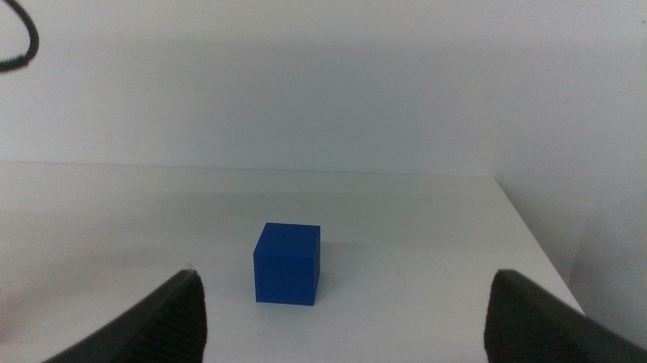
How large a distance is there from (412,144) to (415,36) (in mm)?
144

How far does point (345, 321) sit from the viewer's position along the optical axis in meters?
0.379

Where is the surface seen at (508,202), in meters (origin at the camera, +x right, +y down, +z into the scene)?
(0.231, 0.027, 0.585)

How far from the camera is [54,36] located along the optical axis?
0.593 metres

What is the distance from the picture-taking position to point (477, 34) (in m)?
0.584

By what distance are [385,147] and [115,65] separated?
1.237 feet

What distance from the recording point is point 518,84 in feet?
1.996

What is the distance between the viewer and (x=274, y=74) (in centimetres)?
60.8

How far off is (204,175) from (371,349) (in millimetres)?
378

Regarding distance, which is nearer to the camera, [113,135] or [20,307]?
[20,307]

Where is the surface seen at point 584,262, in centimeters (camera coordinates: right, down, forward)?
(37.7, 11.7, 67.8)

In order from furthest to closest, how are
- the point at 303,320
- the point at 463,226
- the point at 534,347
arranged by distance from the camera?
1. the point at 463,226
2. the point at 303,320
3. the point at 534,347

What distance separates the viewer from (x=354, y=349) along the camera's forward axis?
0.351 m

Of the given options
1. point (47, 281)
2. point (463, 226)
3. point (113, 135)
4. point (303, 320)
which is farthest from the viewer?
point (113, 135)

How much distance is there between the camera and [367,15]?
1.894ft

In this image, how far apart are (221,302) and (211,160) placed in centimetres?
30.3

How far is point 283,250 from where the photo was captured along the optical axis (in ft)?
1.240

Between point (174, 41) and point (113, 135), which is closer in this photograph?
point (174, 41)

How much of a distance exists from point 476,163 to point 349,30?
255mm

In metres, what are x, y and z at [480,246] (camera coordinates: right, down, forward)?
(0.165, 0.069, 0.489)

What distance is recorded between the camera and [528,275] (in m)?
0.444

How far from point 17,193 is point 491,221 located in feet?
1.907

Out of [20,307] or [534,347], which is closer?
[534,347]
